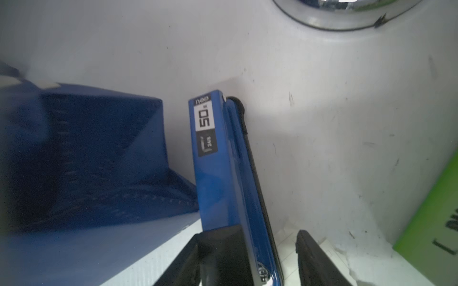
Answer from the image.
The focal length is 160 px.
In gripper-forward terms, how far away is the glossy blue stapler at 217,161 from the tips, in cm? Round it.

2 cm

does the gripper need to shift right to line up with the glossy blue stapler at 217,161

no

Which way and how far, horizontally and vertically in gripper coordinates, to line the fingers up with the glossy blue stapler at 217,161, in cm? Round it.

left: 2 cm, then up: 4 cm

